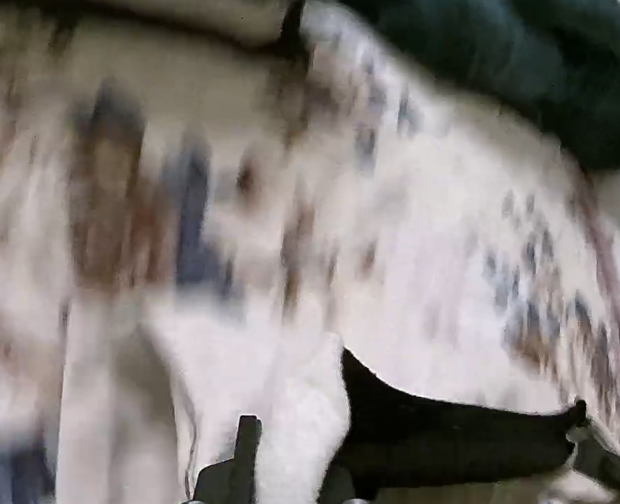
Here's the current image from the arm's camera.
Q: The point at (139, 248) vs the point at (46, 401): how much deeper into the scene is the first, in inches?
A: 2.4 in
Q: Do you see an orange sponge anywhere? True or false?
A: false
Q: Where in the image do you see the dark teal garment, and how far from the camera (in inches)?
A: (473, 1), 17.4 in
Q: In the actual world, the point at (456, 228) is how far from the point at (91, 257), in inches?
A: 12.4 in
